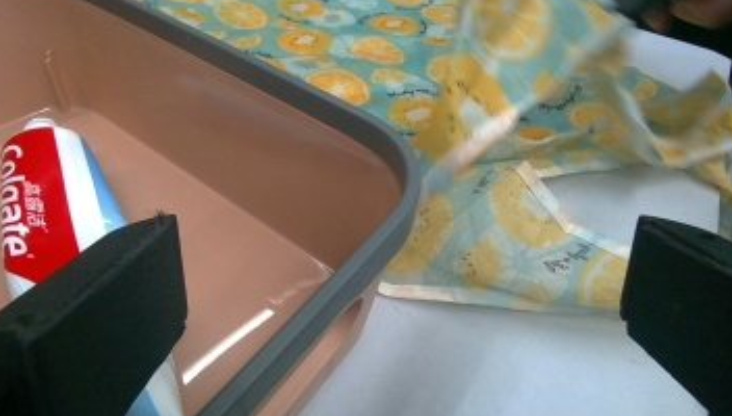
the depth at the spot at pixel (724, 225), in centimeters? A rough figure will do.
27 centimeters
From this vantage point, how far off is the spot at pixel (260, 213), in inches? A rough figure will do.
9 inches
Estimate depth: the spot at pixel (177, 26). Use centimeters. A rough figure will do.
20 centimeters
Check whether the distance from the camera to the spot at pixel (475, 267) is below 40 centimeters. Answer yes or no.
Yes
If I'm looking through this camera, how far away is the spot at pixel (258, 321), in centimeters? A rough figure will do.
20 centimeters
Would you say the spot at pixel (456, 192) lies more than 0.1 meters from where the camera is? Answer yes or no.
Yes
